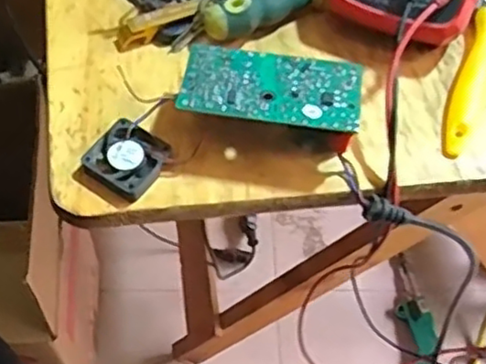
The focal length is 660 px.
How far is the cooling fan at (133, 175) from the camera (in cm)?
38.3
